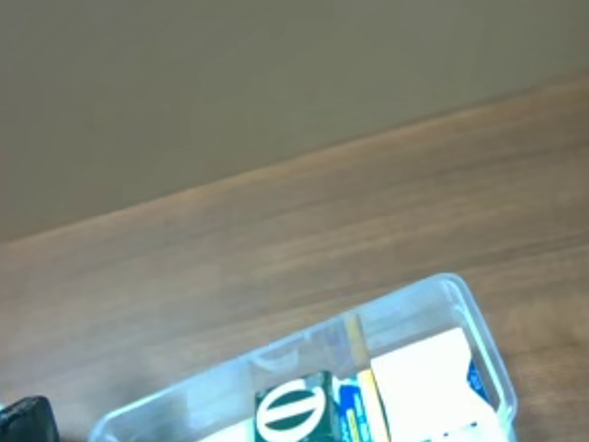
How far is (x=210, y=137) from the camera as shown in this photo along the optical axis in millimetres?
819

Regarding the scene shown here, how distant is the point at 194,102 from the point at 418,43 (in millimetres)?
266

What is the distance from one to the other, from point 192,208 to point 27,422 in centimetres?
76.6

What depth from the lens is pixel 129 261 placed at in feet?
2.75

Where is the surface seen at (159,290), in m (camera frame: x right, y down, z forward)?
(-0.147, 0.077, 0.781)

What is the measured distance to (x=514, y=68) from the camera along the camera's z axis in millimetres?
713

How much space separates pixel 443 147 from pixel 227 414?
368 millimetres

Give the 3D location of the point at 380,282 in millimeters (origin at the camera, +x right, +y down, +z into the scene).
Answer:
(86, 60, 649)

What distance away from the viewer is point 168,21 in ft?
2.30

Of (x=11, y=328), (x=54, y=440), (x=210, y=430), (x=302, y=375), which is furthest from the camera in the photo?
(x=11, y=328)

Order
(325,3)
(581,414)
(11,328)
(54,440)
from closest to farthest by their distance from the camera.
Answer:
(54,440) → (581,414) → (325,3) → (11,328)

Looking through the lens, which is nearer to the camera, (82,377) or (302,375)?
(302,375)

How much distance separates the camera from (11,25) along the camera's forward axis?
72.0cm

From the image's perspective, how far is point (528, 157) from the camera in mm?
668

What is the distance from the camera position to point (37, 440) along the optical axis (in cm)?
9.6

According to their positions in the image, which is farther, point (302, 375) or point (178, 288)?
point (178, 288)

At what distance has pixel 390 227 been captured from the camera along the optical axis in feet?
2.26

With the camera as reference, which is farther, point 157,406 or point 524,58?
point 524,58

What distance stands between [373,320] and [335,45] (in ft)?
1.04

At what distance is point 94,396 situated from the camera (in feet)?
2.34

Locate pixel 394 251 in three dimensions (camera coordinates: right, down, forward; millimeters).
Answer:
(103, 31, 666)

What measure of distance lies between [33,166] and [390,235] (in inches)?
18.37

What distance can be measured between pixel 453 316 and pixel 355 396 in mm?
101
